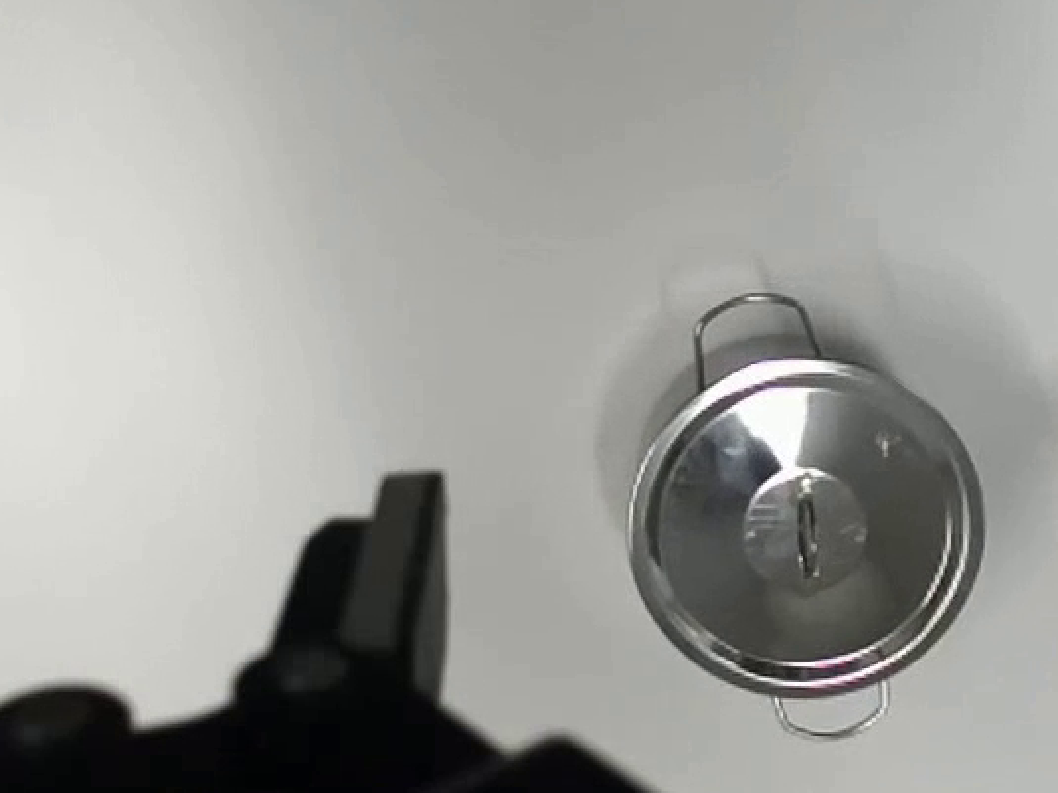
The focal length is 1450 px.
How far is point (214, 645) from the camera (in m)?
0.503
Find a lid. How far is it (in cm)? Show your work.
Pixel: (712, 536)
Edges: (667, 419), (942, 636)
Span in the image = √((942 - 667)² + (636 - 419)²) = 350 px
Physical span ≈ 10.1 cm
Distance from the camera = focal length × physical span / span in the image = 1450 × 10.1 / 350 = 41.8 cm
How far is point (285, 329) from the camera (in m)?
0.481
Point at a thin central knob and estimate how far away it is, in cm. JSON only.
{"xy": [805, 527], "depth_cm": 41.9}
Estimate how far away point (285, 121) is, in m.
0.469
